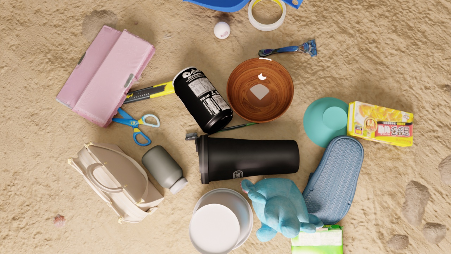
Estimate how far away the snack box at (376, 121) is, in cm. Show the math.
Edges: (347, 117), (412, 131)
True size across the line of sight ≈ 14.5 cm
Apparent size = sqrt((412 - 347)^2 + (131 - 117)^2) = 66 px
Focal length ≈ 320 px
Distance = focal length * true size / apparent size = 320 * 14.5 / 66 = 70.3 cm
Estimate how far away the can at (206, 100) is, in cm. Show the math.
Edges: (181, 70), (223, 128)
True size across the line of sight ≈ 16.1 cm
Apparent size = sqrt((223 - 181)^2 + (128 - 70)^2) = 72 px
Distance = focal length * true size / apparent size = 320 * 16.1 / 72 = 71.6 cm
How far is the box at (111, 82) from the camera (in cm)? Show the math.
Edges: (132, 33), (79, 115)
True size across the line of sight ≈ 23.3 cm
Apparent size = sqrt((132 - 79)^2 + (115 - 33)^2) = 98 px
Distance = focal length * true size / apparent size = 320 * 23.3 / 98 = 76.1 cm
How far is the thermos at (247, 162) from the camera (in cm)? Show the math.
Edges: (198, 160), (298, 148)
True size across the line of sight ≈ 21.8 cm
Apparent size = sqrt((298 - 198)^2 + (160 - 148)^2) = 101 px
Distance = focal length * true size / apparent size = 320 * 21.8 / 101 = 69.1 cm
